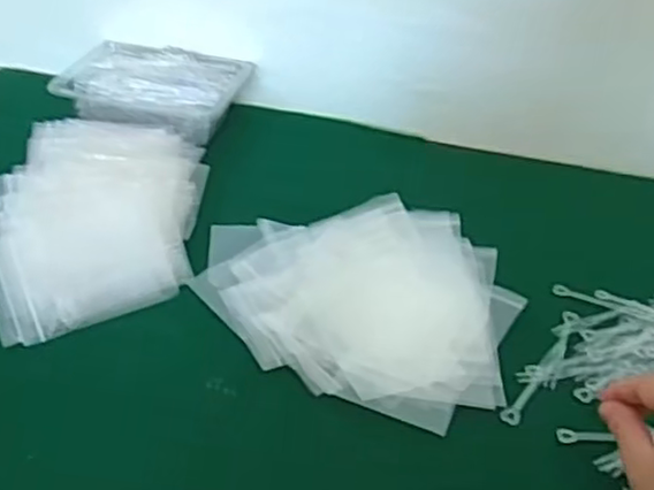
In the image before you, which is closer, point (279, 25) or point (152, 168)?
point (152, 168)

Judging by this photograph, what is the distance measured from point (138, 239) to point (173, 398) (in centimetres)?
13.6

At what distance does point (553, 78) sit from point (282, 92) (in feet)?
1.098

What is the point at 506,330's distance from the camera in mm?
590

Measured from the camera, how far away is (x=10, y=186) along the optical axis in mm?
611

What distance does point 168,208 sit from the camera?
24.79 inches

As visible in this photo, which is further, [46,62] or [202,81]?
[46,62]

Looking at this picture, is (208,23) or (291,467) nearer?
(291,467)

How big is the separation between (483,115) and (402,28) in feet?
0.491

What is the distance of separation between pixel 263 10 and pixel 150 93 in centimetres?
28.9

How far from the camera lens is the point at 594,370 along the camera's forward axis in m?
0.569

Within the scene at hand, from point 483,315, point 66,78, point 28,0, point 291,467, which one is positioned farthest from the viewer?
point 28,0

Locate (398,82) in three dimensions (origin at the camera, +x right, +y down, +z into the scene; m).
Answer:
(0.092, -0.208, 1.004)

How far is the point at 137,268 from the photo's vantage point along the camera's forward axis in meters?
0.594

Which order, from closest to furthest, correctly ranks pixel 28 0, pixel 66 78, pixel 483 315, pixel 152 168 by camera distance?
pixel 483 315, pixel 152 168, pixel 66 78, pixel 28 0

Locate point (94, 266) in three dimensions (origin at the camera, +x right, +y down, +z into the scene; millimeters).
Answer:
(-174, 16, 579)

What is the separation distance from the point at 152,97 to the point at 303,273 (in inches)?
10.29

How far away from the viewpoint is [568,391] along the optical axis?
0.553 meters

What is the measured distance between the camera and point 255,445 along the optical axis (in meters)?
0.522

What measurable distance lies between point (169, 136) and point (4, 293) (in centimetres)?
22.4

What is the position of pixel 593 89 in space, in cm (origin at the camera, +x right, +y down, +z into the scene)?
(31.1, -18.2, 92.8)

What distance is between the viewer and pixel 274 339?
0.561 meters

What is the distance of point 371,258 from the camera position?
2.052 ft
